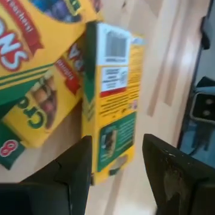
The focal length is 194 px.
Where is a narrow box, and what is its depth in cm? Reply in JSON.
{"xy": [109, 102], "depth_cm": 14.2}
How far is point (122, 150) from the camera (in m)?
0.170
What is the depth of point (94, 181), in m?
0.146
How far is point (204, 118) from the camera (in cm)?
29.4
